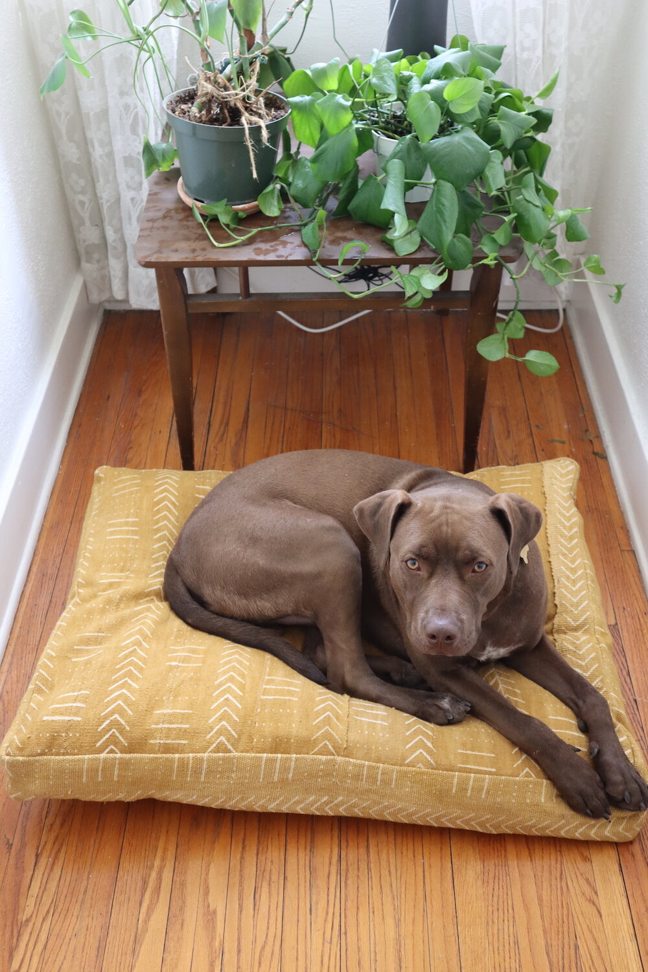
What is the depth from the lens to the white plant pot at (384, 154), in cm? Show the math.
Edge pixels: (373, 132), (431, 193)
Physical size parallel to the image plane ~ 20.7 cm
Size in the image = sqrt((431 - 373)**2 + (193 - 132)**2) = 84 px
Focal length ~ 840 px
Depth = focal length * physical size / size in the image = 840 * 20.7 / 84 = 207.0 cm
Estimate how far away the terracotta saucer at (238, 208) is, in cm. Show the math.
Edge pixels: (176, 183), (259, 210)
Physical size parallel to the image plane ~ 22.4 cm
Size in the image = sqrt((259 - 176)**2 + (210 - 183)**2) = 87 px
Depth = focal length * physical size / size in the image = 840 * 22.4 / 87 = 216.3 cm
